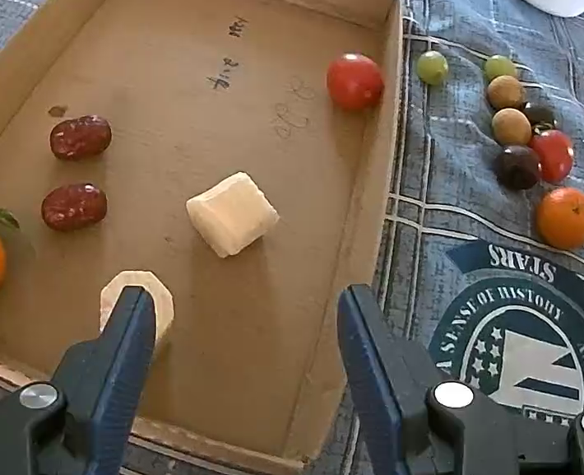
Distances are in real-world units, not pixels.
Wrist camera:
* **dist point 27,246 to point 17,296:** 26mm
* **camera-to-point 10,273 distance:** 210mm
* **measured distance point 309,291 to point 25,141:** 170mm
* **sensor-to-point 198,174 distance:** 254mm
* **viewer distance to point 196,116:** 271mm
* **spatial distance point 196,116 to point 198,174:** 39mm
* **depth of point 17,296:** 206mm
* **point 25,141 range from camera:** 245mm
